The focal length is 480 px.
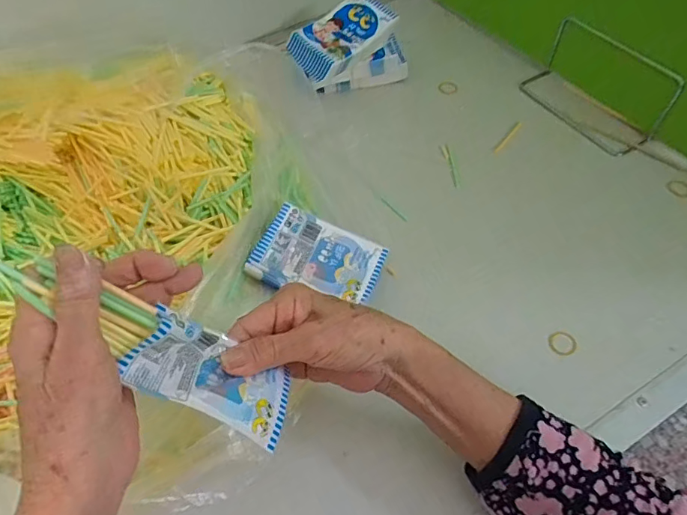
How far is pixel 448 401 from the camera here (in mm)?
313

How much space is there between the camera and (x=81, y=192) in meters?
0.467

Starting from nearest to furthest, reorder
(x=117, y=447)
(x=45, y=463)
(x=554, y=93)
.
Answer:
(x=45, y=463) → (x=117, y=447) → (x=554, y=93)

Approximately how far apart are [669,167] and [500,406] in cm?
36.6

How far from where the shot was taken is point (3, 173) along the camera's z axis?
1.488ft

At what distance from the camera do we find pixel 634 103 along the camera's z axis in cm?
55.3

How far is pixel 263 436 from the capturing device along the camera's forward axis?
0.273 meters

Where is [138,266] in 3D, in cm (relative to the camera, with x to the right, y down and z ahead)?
(-11.7, 0.5, 26.8)

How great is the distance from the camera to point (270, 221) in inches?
17.00

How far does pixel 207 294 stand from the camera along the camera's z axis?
1.219 feet

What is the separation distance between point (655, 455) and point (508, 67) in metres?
0.700

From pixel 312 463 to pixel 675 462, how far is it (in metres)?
0.794

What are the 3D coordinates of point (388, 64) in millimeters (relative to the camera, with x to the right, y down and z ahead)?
(52, -228, 571)

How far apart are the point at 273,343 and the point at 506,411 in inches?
6.02

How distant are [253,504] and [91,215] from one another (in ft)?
1.005

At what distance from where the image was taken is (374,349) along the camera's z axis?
307 millimetres

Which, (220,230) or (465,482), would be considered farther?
(220,230)

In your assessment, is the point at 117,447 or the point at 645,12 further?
the point at 645,12

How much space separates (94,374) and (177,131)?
0.332 metres

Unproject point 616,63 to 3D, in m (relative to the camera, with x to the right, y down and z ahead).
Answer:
(0.301, -0.215, 0.551)

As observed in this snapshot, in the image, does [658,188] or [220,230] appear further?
[658,188]

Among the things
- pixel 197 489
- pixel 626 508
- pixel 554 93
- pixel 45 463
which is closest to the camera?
pixel 45 463

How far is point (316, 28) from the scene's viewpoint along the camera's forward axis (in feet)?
1.800
